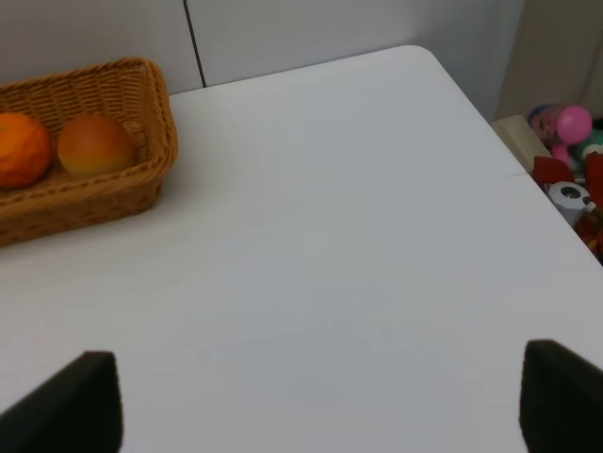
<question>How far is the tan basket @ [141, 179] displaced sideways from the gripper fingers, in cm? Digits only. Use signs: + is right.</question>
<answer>-13.8</answer>
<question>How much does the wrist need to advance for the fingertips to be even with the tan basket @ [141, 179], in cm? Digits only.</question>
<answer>36.5</answer>
